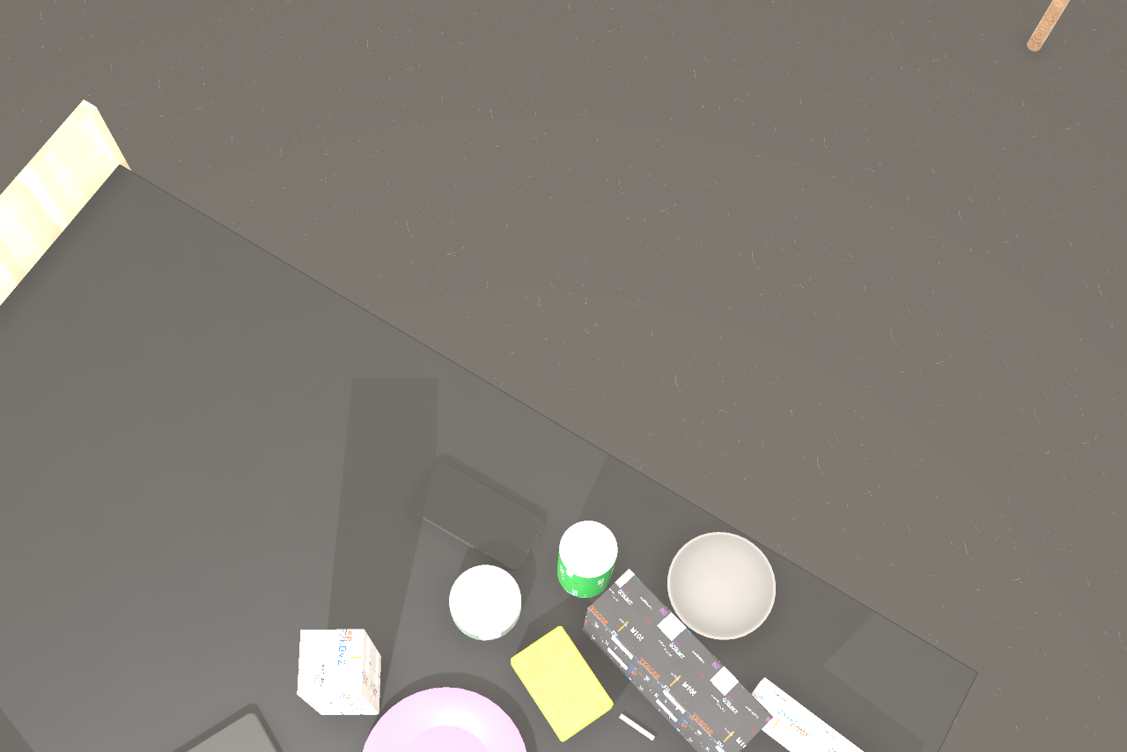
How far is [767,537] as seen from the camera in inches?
93.06

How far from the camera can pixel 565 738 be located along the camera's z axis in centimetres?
153.6

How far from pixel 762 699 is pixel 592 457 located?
358mm

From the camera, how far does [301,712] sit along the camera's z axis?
1573 millimetres

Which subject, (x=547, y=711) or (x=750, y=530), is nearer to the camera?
(x=547, y=711)

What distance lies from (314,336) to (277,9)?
122.6 centimetres

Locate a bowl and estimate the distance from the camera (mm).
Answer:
(721, 586), 1635 mm

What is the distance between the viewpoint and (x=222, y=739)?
60.97 inches

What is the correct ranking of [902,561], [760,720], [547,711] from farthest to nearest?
[902,561] → [547,711] → [760,720]

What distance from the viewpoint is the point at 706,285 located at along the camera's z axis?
2531 millimetres

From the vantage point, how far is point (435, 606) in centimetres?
162.1

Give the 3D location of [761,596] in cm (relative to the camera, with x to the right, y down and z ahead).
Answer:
(23.7, 26.4, 162.1)

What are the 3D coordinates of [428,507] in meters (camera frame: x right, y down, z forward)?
(-0.165, 0.161, 1.655)

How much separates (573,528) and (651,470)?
2.885ft

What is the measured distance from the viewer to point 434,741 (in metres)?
1.562

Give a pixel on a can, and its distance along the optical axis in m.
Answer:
(586, 558), 1.522 m

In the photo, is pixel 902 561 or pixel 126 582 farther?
pixel 902 561

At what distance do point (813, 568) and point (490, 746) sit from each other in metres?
0.946

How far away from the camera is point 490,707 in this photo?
156.5cm
